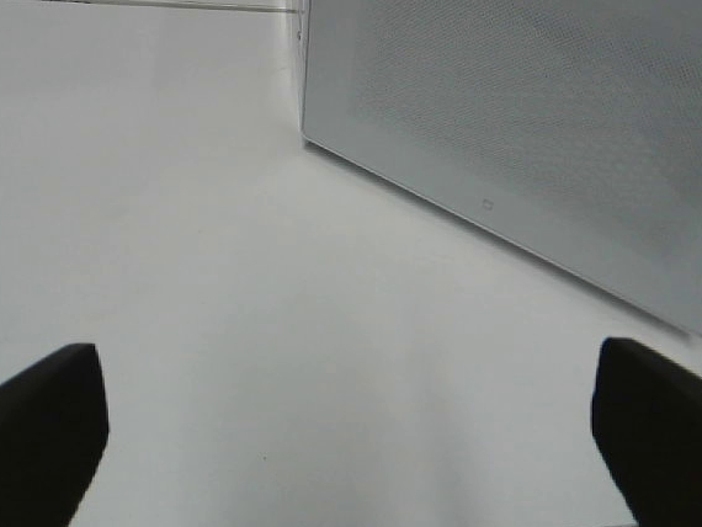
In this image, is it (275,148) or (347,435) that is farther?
(275,148)

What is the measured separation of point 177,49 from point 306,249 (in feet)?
0.955

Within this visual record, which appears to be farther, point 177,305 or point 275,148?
point 275,148

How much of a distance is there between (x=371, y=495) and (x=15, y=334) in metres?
0.249

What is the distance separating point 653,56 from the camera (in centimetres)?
31.3

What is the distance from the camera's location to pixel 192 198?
1.601 feet

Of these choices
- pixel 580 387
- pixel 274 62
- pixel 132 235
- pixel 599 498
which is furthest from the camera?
pixel 274 62

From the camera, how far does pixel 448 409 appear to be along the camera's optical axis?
0.395m

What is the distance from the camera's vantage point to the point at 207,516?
344 mm

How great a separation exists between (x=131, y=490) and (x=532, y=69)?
0.333 meters

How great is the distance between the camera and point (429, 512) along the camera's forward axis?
1.165 feet

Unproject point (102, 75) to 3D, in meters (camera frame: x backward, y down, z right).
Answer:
(-0.577, -0.180, -0.237)

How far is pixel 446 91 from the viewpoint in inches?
15.84

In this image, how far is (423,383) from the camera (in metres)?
0.405

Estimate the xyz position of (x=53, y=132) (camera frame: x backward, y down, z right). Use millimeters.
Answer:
(-522, -113, -255)

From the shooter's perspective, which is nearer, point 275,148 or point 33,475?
point 33,475

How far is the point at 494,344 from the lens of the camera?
0.428 metres

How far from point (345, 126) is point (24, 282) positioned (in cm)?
26.0

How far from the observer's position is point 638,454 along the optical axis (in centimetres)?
10.8

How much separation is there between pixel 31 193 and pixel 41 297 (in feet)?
0.340

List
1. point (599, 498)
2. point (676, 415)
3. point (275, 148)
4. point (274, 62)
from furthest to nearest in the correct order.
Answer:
point (274, 62)
point (275, 148)
point (599, 498)
point (676, 415)

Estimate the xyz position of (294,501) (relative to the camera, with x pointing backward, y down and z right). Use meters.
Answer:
(-0.353, 0.134, -0.031)

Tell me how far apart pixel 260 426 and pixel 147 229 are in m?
0.182
